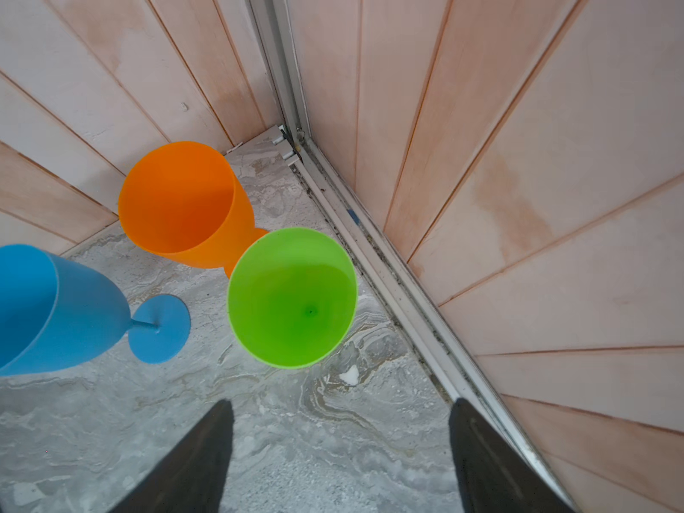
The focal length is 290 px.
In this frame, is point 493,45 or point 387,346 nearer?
point 493,45

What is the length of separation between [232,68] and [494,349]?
42.5 cm

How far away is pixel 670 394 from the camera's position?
0.517 ft

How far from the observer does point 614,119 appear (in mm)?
112

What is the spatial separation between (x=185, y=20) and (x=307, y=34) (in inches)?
4.74

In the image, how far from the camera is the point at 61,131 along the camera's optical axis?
0.956ft

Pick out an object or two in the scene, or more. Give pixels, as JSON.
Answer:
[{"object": "green glass", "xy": [293, 298]}, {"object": "blue glass", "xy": [17, 311]}, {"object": "orange glass", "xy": [177, 199]}]

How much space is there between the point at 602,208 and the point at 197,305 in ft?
1.227

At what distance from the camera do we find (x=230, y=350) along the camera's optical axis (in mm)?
333

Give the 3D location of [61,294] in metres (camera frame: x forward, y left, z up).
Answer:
(0.186, 0.184, -0.023)

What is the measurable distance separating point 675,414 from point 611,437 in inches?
2.95

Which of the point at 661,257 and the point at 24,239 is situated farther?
the point at 24,239

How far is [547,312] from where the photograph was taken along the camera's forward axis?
0.676ft

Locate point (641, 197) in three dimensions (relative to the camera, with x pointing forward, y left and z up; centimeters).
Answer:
(11.9, -12.4, 2.3)

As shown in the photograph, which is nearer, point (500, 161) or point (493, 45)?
point (493, 45)

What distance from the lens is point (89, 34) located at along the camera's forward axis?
0.816 ft

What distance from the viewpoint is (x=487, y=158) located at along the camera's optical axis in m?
0.177

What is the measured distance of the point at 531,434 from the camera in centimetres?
33.2
